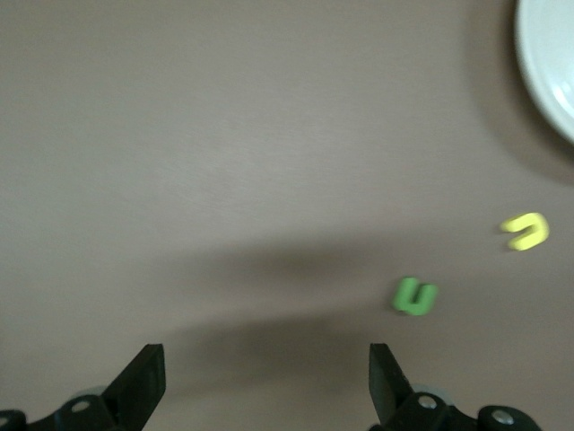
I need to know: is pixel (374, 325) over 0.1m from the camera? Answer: yes
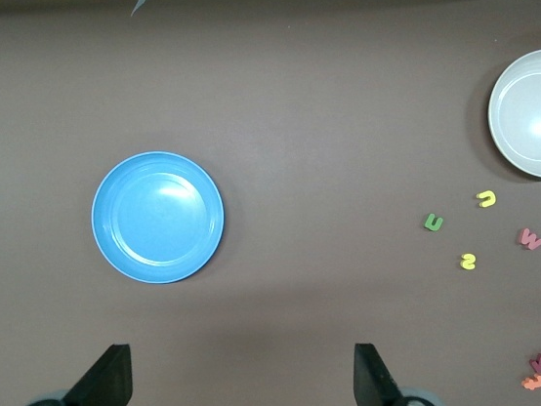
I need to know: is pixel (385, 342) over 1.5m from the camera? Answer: no
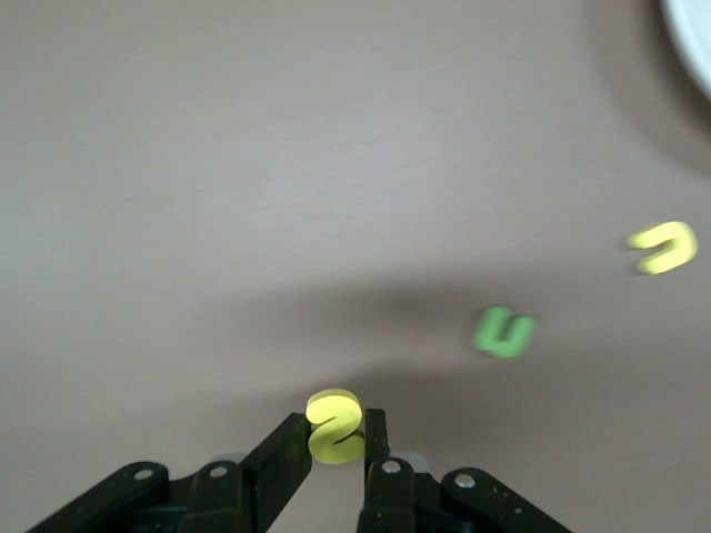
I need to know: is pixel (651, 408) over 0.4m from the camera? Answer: no
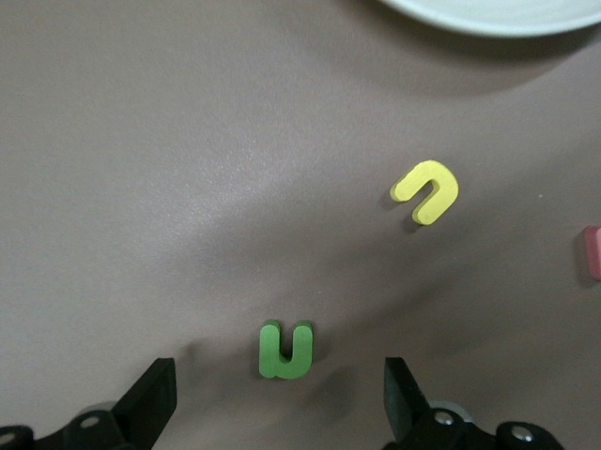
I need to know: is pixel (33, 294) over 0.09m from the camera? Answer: yes
